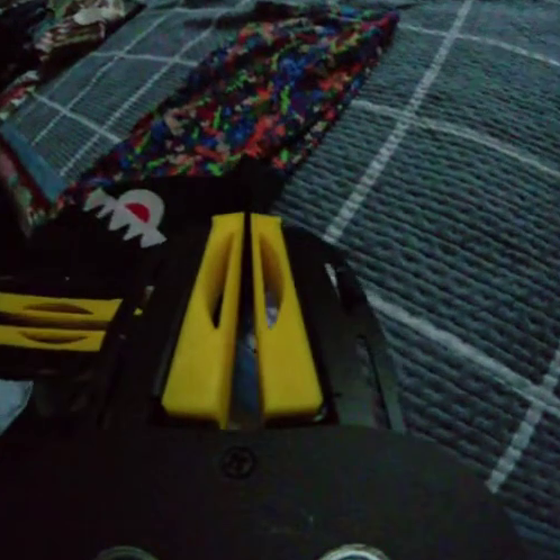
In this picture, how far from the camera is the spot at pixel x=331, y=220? 0.232 m
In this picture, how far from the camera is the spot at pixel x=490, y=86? 0.222 m
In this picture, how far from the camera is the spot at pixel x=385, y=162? 0.235 m
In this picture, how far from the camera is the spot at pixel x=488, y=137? 0.209 m
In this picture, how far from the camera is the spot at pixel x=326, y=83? 0.270 m
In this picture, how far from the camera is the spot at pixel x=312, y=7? 0.311 m
